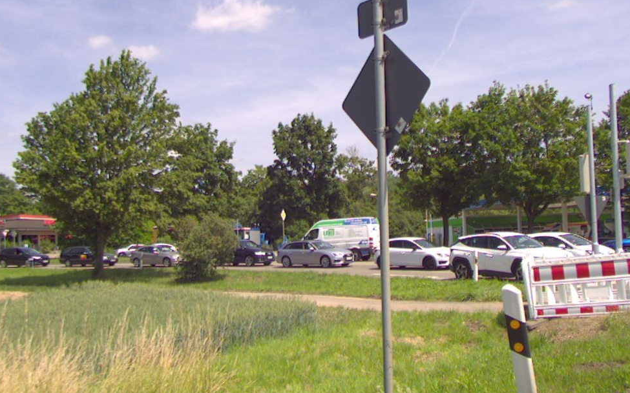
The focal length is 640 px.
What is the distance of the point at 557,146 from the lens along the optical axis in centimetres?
4372

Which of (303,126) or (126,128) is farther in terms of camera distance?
(303,126)

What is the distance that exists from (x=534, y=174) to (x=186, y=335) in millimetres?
36509

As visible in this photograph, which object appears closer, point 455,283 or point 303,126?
point 455,283

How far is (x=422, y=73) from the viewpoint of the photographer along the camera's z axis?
417 cm

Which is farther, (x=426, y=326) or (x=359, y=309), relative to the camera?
(x=359, y=309)

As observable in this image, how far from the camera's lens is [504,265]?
21.4 m

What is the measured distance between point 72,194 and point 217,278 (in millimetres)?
7622

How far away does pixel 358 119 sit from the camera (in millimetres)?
4589

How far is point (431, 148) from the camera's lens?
4855cm

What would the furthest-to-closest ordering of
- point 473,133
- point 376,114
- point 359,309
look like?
point 473,133, point 359,309, point 376,114

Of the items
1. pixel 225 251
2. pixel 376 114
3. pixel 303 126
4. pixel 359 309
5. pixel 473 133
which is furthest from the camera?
pixel 303 126

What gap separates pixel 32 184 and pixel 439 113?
3453cm

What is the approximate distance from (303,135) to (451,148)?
11.7 meters

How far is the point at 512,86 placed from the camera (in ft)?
162

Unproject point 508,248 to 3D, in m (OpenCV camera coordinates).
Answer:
(6.29, 1.66, 21.33)

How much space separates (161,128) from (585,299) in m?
25.4

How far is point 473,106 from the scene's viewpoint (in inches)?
1974

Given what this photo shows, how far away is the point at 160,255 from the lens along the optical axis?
40571mm

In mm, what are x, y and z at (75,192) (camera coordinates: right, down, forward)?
(-10945, -169, 28753)

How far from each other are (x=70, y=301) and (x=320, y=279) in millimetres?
10260

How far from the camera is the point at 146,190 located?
98.9 ft

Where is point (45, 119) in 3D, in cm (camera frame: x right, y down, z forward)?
(-1296, -357, 3020)
